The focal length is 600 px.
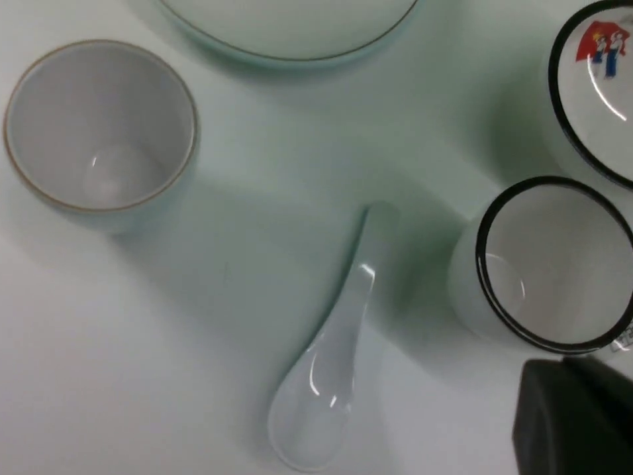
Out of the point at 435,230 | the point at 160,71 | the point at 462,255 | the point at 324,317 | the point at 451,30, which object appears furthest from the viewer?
the point at 451,30

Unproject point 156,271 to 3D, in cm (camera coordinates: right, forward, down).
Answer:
(-8.1, 31.1, 1.7)

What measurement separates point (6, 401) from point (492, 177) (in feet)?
0.921

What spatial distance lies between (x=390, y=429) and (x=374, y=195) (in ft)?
0.419

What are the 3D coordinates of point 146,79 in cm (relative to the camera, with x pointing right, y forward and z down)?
(-7.4, 26.7, -6.9)

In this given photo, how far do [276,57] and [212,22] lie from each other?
42mm

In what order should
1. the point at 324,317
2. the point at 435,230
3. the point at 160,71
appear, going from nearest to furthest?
1. the point at 160,71
2. the point at 324,317
3. the point at 435,230

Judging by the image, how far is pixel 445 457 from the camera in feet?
1.006

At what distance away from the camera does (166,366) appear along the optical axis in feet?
0.980

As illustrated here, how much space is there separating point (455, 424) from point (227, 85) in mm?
224

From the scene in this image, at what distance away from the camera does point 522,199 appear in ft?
0.891

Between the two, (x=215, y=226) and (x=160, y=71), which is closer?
(x=160, y=71)

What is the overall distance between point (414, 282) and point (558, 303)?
7.5 centimetres

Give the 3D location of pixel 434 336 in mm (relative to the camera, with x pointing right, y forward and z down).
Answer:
(64, 323, 54)

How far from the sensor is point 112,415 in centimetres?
28.9

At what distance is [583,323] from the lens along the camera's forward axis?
0.274 m

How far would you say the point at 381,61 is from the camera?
0.364m

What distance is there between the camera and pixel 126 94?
0.920ft

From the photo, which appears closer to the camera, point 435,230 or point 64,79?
point 64,79

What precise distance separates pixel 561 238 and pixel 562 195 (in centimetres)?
2.7

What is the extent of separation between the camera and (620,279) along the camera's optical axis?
0.879ft

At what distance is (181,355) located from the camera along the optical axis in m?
0.301

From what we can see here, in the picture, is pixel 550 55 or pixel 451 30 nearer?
pixel 550 55
